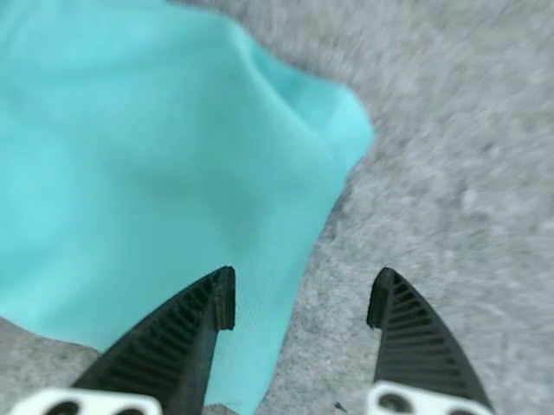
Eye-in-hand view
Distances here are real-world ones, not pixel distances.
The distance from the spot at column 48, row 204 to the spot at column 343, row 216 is 0.131 metres.
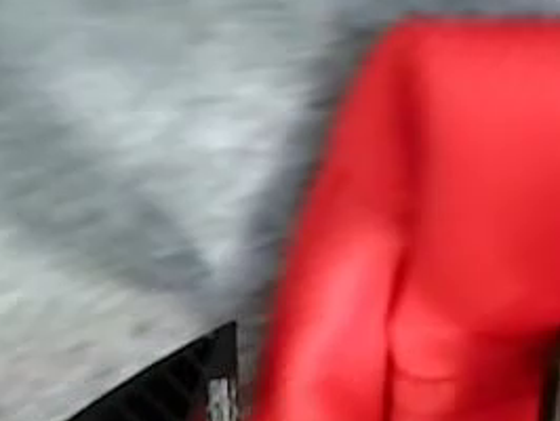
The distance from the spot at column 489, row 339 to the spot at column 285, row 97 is 0.041 metres.
